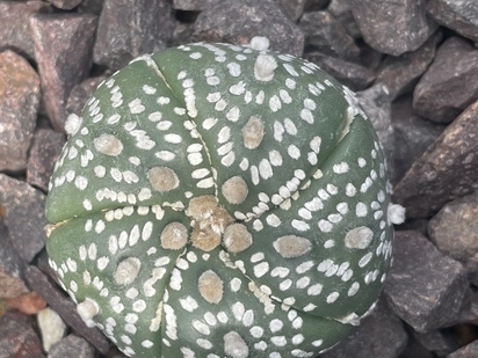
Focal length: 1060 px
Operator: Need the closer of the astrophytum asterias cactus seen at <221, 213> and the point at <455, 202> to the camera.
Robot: the astrophytum asterias cactus seen at <221, 213>
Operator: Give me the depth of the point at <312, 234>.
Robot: 15.1 centimetres
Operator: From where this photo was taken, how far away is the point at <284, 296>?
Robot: 15.2 centimetres
